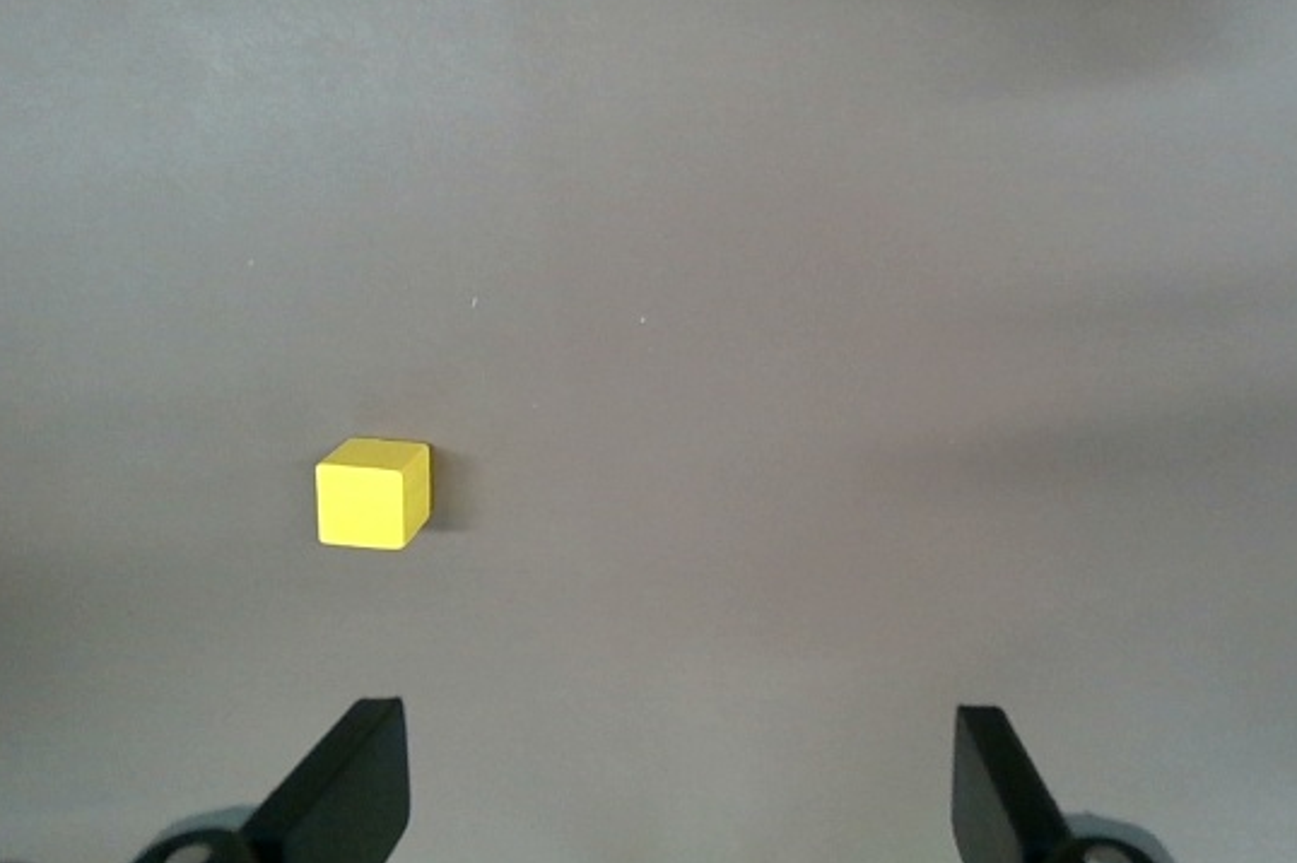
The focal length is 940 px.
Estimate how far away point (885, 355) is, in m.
0.55
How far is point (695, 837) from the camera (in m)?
0.64
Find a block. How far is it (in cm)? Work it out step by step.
Pixel: (372, 495)
Edge pixels: (317, 494), (432, 494)
Apparent span = 432 − 317 = 115 px
Real span ≈ 6.4 cm
Depth = focal length × real span / apparent span = 940 × 6.4 / 115 = 52.3 cm
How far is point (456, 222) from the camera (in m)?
0.53
